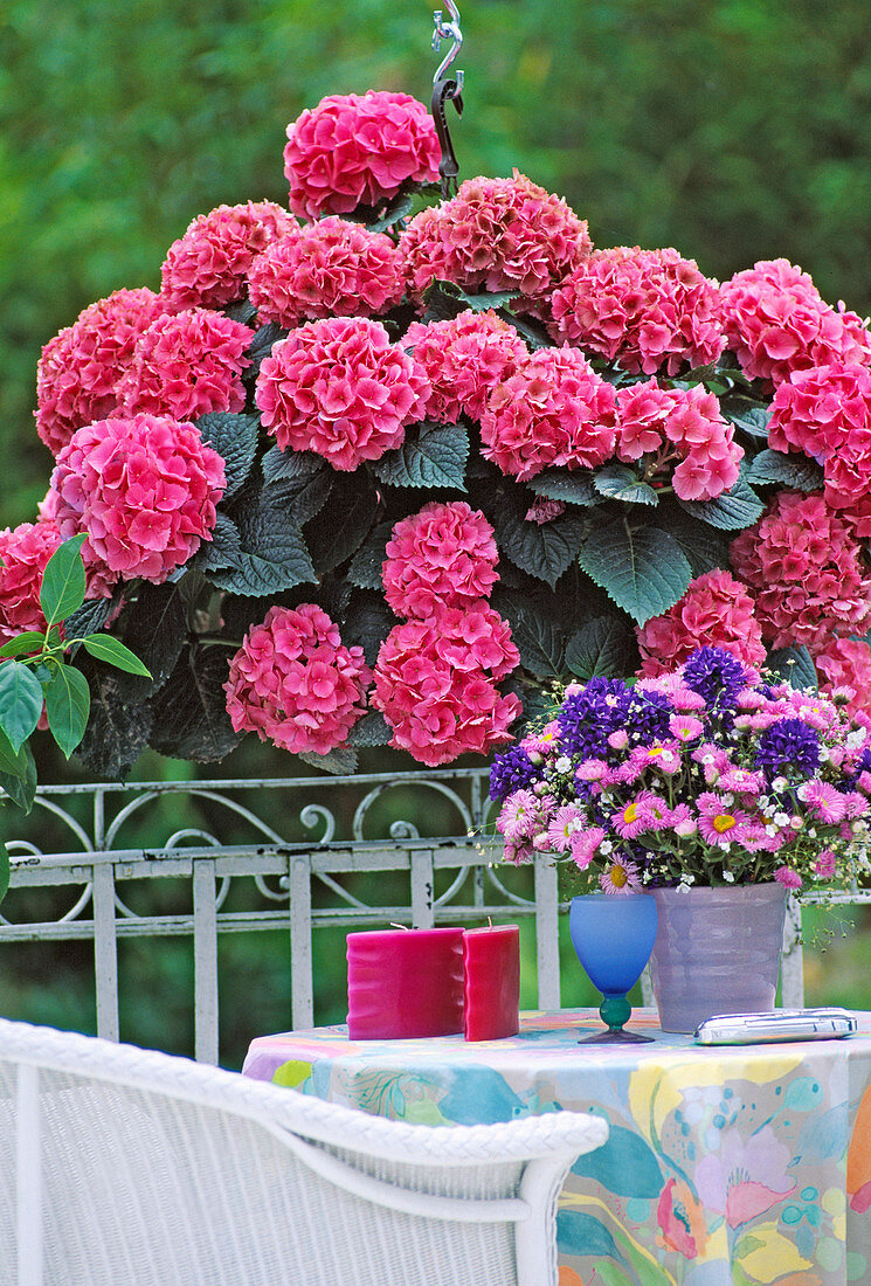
Say the depth of the red pillar candle at (x=405, y=984).
A: 1.3 meters
B: 0.8 meters
C: 4.1 meters
D: 2.3 meters
Answer: D: 2.3 meters
For this image, determine the depth of the dark green leaf at (x=637, y=567).
A: 4.1 meters
B: 6.8 meters
C: 1.5 meters
D: 2.5 meters
Answer: D: 2.5 meters
What's the range from the camera to the blue glass goblet at (x=614, y=952)?
A: 1.1 meters
B: 2.2 meters
Answer: B: 2.2 meters
Tell me: the point at (x=515, y=219) or the lavender ceramic pot at (x=717, y=952), which is nearer the camera?
A: the lavender ceramic pot at (x=717, y=952)
B: the point at (x=515, y=219)
Answer: A: the lavender ceramic pot at (x=717, y=952)
What distance separates the point at (x=518, y=429) from the camera?
A: 1.0 meters
B: 2.5 meters
C: 4.0 meters
D: 1.5 meters
Answer: B: 2.5 meters
Determine whether the point at (x=116, y=751) is positioned at a distance of less than 1.4 meters from the camera.
A: No
B: Yes
Answer: A: No
Any idea how far the dark green leaf at (x=637, y=567) is from the lavender ceramic pot at (x=717, y=952)?
A: 0.1 meters
B: 0.2 meters
C: 0.5 meters
D: 0.3 meters
Answer: C: 0.5 meters
